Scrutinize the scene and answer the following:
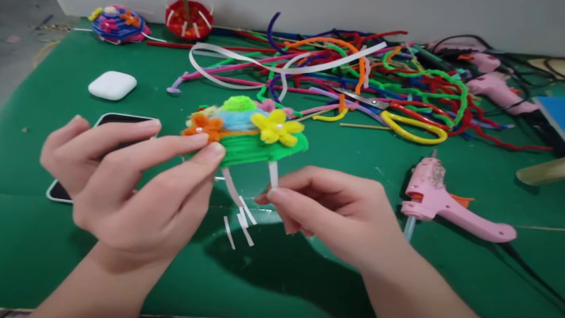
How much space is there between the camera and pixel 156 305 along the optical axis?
0.20m

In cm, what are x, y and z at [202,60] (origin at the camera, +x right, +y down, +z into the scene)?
(-13.1, -21.3, 39.5)

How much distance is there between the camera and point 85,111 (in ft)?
0.96

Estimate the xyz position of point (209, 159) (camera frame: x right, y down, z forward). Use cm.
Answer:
(-3.6, 0.1, 11.8)

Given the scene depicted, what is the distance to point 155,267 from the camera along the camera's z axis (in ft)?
0.49

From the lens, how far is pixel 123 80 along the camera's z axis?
32.4 centimetres

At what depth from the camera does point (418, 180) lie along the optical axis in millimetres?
317

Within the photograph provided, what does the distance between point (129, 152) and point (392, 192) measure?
30.8 cm

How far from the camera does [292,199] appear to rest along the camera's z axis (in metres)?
0.14

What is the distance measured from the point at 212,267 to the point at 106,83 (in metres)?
0.33

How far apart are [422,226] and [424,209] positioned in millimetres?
30

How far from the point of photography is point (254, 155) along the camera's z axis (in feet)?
0.42

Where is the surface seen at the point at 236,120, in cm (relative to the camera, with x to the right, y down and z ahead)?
(-2.6, -2.8, 13.6)

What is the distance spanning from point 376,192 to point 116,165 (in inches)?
5.36

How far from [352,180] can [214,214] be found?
16.7 centimetres

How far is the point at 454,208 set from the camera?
30.1cm

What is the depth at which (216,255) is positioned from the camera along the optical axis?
236 millimetres
